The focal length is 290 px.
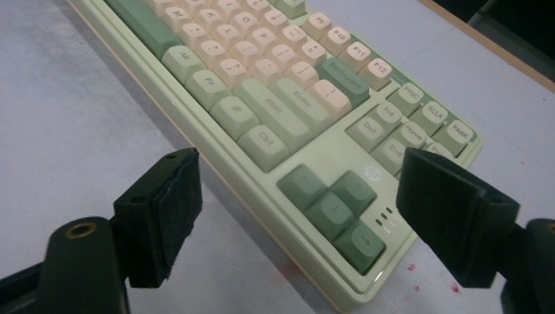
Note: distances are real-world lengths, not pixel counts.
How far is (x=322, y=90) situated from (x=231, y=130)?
6.3 cm

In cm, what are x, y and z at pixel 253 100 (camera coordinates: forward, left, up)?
(15.7, 1.3, 3.1)

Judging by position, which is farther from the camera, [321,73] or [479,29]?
[479,29]

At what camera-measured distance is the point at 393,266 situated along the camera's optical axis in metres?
0.133

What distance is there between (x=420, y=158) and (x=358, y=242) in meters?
0.055

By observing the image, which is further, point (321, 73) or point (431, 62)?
point (431, 62)

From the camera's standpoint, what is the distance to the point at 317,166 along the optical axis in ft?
0.495

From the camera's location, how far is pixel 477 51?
340 millimetres

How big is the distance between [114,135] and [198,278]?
9.0 centimetres

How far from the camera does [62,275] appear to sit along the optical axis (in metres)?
0.052

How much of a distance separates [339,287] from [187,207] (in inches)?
3.07

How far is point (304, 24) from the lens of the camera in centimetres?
20.9

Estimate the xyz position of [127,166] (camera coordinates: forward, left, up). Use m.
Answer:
(0.148, 0.078, -0.005)

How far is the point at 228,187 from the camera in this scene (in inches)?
6.14

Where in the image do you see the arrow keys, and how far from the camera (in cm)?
(334, 209), 13.2 cm

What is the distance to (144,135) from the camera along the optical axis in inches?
6.32

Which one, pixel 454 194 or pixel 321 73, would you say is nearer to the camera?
pixel 454 194

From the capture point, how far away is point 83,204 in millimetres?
132
